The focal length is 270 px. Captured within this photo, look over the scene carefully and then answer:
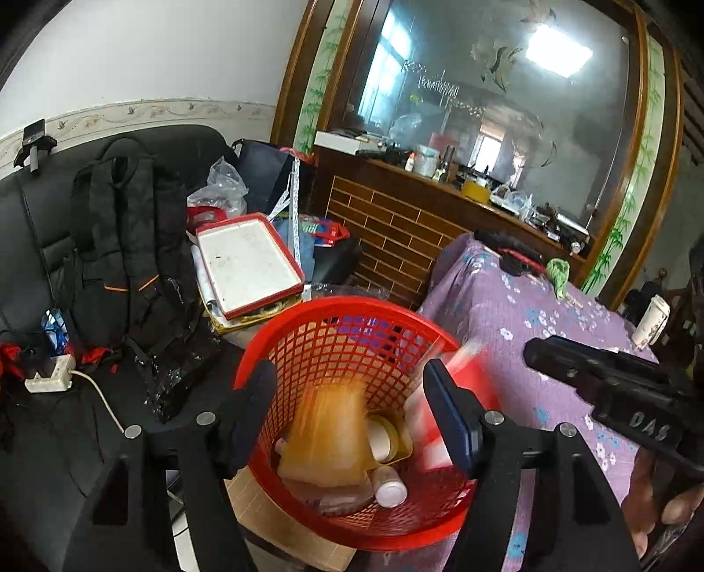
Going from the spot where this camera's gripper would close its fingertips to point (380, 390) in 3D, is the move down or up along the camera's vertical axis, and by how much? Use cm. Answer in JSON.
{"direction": "down", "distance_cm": 7.3}

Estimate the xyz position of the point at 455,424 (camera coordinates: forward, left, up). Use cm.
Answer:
(7.5, -3.4, -4.3)

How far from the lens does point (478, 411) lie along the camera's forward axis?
0.251ft

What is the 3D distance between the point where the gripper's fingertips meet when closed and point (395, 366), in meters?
0.152

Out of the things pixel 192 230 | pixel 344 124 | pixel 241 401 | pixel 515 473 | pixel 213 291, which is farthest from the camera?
pixel 344 124

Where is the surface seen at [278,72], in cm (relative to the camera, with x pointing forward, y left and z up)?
(109.5, 39.5, 122.4)

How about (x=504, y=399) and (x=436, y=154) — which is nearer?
(x=504, y=399)

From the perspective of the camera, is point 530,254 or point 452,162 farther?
point 452,162

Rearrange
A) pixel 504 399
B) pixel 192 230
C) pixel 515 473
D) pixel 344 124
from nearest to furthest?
pixel 515 473 → pixel 504 399 → pixel 192 230 → pixel 344 124

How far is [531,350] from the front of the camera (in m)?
0.130

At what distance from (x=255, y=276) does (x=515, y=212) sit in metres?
0.905

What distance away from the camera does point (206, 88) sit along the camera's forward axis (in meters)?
0.817

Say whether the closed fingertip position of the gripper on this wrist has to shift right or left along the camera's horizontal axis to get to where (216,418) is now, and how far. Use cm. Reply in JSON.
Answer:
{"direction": "left", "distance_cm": 4.1}

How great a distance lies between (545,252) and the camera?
79.4cm

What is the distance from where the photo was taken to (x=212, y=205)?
2.519 feet

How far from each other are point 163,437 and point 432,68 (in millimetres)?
1323

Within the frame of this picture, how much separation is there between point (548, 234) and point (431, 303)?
24.16 inches

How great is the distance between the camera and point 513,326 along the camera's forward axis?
36.4 cm

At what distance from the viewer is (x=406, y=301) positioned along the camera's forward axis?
1.119 metres

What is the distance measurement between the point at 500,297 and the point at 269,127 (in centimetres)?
149.7

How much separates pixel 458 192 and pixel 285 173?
2.028 feet

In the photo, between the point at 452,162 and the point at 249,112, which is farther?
the point at 249,112

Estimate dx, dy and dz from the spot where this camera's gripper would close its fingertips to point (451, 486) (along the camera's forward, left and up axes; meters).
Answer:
(0.035, -0.082, -0.122)

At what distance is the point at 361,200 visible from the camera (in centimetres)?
104.4

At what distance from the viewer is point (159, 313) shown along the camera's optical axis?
1.592ft

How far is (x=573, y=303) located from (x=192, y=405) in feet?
3.148

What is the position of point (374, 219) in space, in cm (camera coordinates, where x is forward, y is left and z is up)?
(104.9, -9.8, 29.2)
